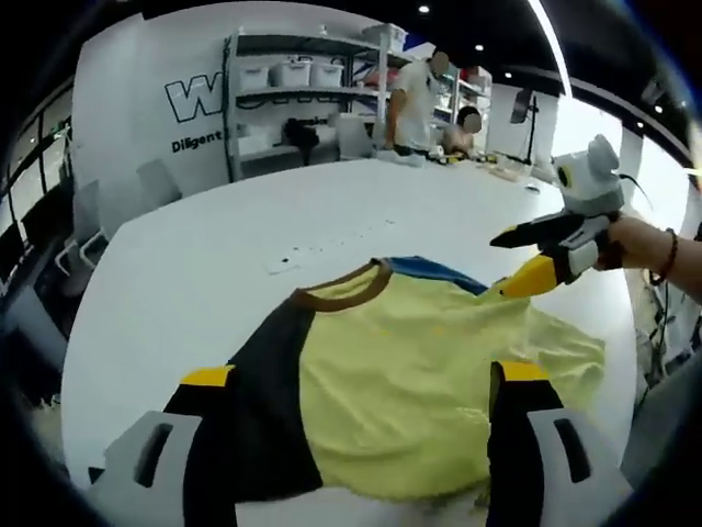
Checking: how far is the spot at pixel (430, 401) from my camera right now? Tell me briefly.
About 0.6 feet.

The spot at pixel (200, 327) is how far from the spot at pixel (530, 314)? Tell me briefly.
Just about 1.4 feet.

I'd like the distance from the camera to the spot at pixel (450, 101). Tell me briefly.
About 9.0 feet.

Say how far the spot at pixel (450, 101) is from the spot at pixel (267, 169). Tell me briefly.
approx 9.5 feet

